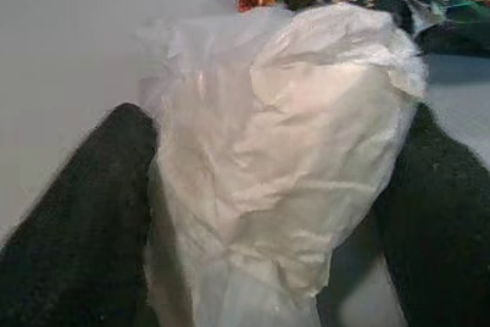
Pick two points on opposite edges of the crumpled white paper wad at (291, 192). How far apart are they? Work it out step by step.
Real size ≈ 3.8 cm
Edges: (150, 193), (380, 192)
Size in pixels = sqrt((380 - 150)^2 + (193 - 192)^2) = 230 px
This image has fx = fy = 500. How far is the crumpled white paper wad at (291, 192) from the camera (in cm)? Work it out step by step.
Depth = focal length * real size / size in pixels = 500 * 3.8 / 230 = 8.3 cm
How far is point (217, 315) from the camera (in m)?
0.070
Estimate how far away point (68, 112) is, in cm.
14.7
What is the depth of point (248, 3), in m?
0.144
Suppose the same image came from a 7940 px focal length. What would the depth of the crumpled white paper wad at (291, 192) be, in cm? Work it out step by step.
Depth = focal length * real size / size in pixels = 7940 * 3.8 / 230 = 131.2 cm
